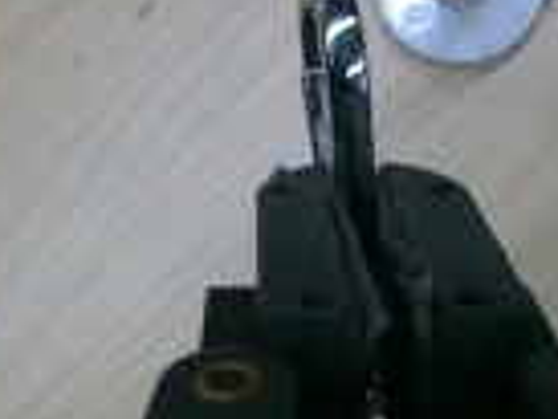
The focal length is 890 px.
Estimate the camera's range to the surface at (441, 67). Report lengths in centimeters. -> 31.7 cm
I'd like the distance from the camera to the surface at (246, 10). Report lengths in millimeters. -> 335 mm
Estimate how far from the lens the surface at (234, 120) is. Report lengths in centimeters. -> 33.6 cm
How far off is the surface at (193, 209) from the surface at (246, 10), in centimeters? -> 7.9 cm
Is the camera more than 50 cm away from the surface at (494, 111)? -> no
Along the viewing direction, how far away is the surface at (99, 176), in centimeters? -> 34.6 cm
